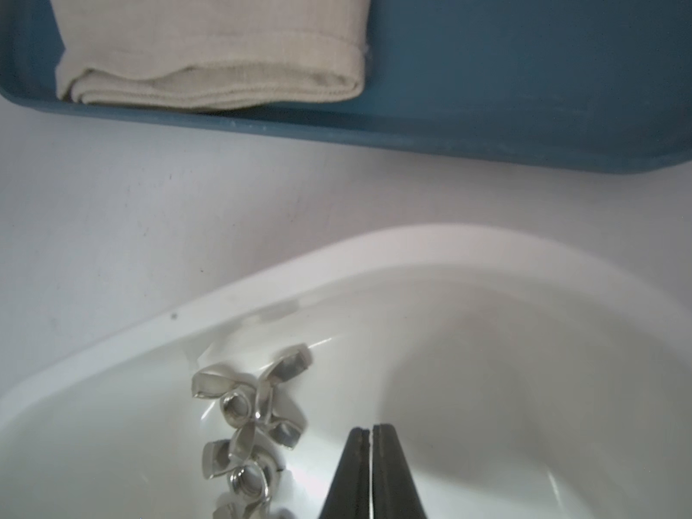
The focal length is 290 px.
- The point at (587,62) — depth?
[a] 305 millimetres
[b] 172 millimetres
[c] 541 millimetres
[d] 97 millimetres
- [d]
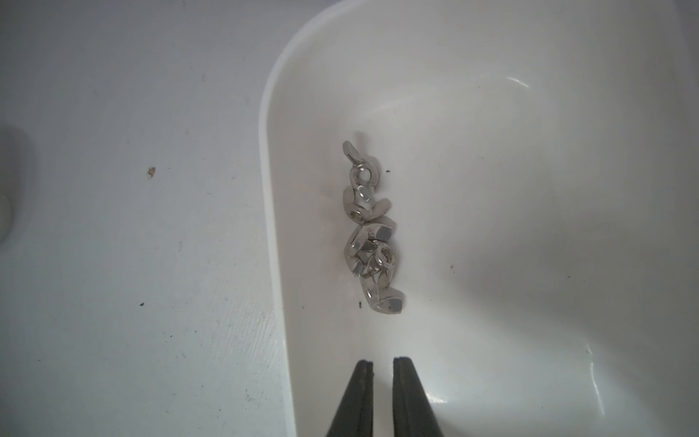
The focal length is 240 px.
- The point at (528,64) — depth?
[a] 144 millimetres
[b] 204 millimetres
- [a]
